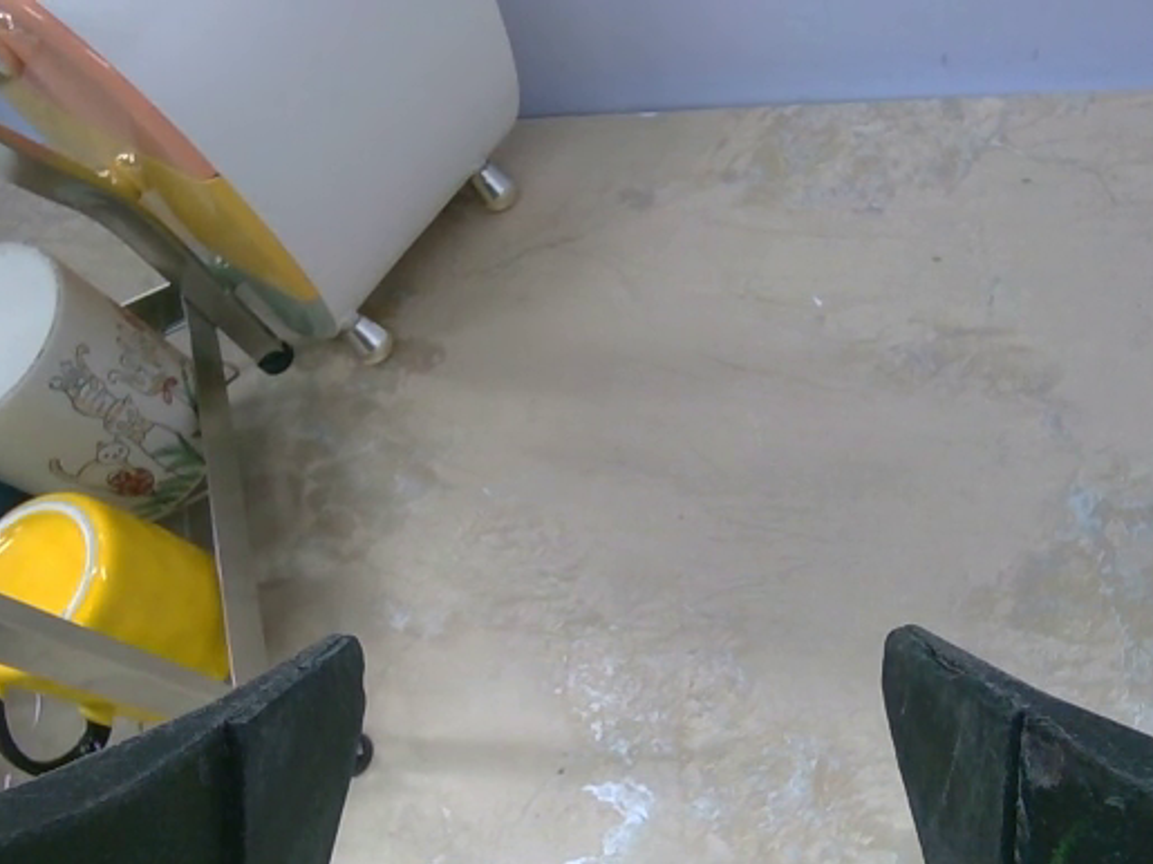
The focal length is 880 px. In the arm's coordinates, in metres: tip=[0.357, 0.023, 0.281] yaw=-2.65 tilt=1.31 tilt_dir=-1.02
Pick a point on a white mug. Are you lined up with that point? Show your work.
White mug: at (30, 381)
Spot straight below the gripper: (768, 820)
Offset right in the picture ≈ -0.283 m
Offset up in the picture ≈ 0.169 m
Picture right, in the arm's axes = (cos(yaw), sin(yaw)) = (cos(-2.65), sin(-2.65)) = (-0.882, -0.472)
Picture up, in the arm's axes = (-sin(yaw), cos(yaw)) = (0.472, -0.882)
Move = offset right × picture right + offset up × picture up = -0.283 × (-0.882, -0.472) + 0.169 × (0.472, -0.882) = (0.329, -0.015) m
Target = tip + move = (0.357, 0.023) + (0.329, -0.015) = (0.686, 0.008) m
Distance to move = √(0.329² + (-0.015)²) = 0.329 m
Lined up (within 0.02 m)? 0.329 ≥ 0.02, so no
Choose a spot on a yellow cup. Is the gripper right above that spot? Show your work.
Yellow cup: at (68, 553)
Spot straight below the gripper: (768, 820)
Offset right in the picture ≈ -0.265 m
Offset up in the picture ≈ 0.096 m
Picture right, in the arm's axes = (cos(yaw), sin(yaw)) = (cos(-2.65), sin(-2.65)) = (-0.882, -0.472)
Picture up, in the arm's axes = (-sin(yaw), cos(yaw)) = (0.472, -0.882)
Move = offset right × picture right + offset up × picture up = -0.265 × (-0.882, -0.472) + 0.096 × (0.472, -0.882) = (0.279, 0.040) m
Target = tip + move = (0.357, 0.023) + (0.279, 0.040) = (0.636, 0.063) m
Distance to move = √(0.279² + 0.040²) = 0.282 m
Lined up (within 0.02 m)? 0.282 ≥ 0.02, so no
